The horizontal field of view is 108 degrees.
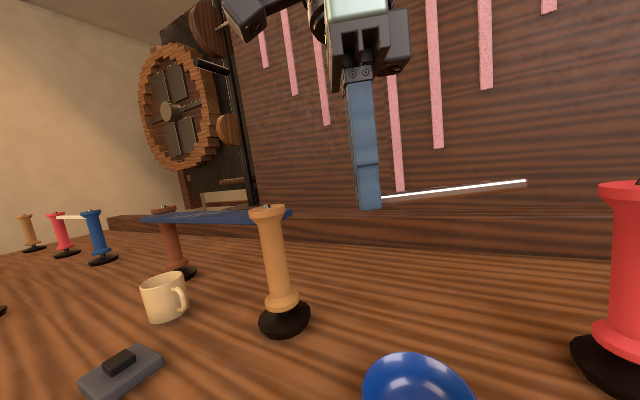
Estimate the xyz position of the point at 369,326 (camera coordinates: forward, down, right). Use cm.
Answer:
(44.1, 24.0, 9.4)

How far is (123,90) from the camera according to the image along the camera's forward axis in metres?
3.155

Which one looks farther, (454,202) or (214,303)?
(454,202)

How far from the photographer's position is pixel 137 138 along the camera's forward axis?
327.3cm

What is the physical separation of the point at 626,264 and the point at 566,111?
822mm

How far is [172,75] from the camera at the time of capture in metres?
2.166

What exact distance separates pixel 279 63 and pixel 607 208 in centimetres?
142.7

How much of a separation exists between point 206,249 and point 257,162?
2.176 ft

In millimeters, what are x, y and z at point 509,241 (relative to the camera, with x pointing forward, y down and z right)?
(642, 114, 523)

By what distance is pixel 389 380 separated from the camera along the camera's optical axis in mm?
305

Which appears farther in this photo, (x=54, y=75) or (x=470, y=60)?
(x=54, y=75)

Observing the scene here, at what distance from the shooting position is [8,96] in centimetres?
233.0

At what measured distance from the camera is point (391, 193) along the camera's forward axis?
0.656ft

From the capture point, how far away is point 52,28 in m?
2.610

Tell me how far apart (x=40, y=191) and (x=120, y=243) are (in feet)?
6.814

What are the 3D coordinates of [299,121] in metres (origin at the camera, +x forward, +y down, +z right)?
(1.312, -0.442, -0.116)

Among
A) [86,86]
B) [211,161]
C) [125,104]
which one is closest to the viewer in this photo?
[211,161]

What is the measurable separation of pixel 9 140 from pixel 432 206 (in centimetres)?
387.9

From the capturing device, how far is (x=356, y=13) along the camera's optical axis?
14.6 cm

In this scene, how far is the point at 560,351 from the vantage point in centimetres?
33.9

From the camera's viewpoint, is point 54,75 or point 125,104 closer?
point 54,75

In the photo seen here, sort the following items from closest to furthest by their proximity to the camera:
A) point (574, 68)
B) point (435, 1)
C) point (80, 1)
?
point (574, 68), point (435, 1), point (80, 1)

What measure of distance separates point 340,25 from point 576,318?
0.581 m
